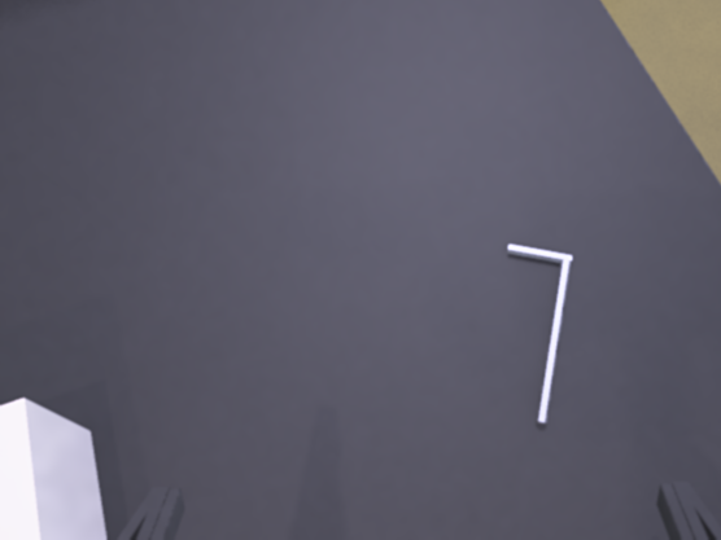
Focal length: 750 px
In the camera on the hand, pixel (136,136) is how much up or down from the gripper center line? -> 0.7cm up
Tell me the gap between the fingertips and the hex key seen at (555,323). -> About 12.9cm
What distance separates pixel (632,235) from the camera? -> About 28.5cm
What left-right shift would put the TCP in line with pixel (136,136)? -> 11.8cm left
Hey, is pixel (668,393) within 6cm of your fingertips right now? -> No
